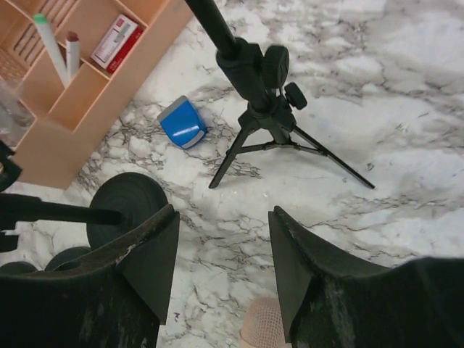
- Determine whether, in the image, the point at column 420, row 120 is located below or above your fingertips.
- In the image, the point at column 420, row 120 is above the fingertips.
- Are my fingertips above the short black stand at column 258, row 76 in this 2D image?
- No.
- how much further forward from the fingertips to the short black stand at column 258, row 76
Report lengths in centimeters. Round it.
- Roughly 6 cm ahead of the tips.
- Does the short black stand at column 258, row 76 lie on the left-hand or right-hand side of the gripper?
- Right, judging by the image.
